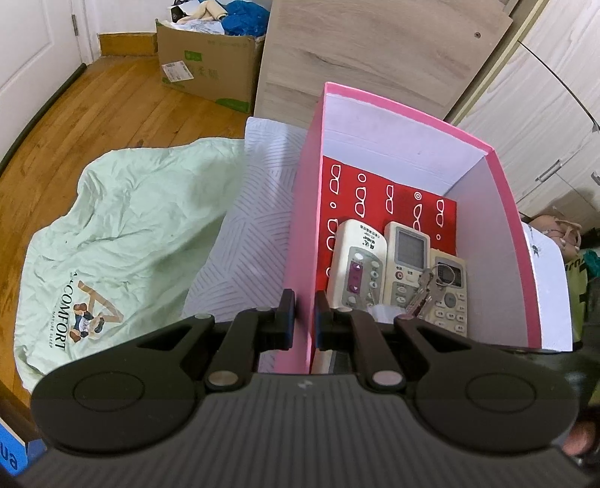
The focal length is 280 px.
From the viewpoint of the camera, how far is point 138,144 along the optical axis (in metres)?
0.680

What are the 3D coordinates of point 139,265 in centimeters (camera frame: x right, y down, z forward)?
(-34.0, 7.0, 51.4)

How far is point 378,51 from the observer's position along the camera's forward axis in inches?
18.63

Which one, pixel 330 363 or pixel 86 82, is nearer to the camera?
pixel 330 363

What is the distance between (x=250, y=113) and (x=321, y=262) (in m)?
0.705

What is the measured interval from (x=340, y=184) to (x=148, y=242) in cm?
45.9

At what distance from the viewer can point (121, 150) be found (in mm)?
572

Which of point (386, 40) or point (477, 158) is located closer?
point (477, 158)

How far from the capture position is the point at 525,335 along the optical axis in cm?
17.2

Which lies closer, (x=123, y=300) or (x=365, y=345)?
(x=365, y=345)

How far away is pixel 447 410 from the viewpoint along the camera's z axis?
0.146ft

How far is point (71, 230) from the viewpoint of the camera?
0.462 metres

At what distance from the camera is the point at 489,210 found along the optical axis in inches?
9.86

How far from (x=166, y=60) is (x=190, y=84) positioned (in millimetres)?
118

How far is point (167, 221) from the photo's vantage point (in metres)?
0.576

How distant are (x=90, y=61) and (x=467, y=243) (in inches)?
56.61

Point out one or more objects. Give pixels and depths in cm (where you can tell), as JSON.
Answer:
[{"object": "pink box", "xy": [304, 210]}, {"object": "striped pillow", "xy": [255, 225], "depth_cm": 26.8}, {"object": "cardboard carton", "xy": [210, 68], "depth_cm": 66.4}, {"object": "wooden board", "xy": [375, 53], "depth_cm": 47.9}, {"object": "pale green cover", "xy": [124, 233], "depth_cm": 53.0}]

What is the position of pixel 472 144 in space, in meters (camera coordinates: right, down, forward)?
(0.185, -0.094, 0.254)
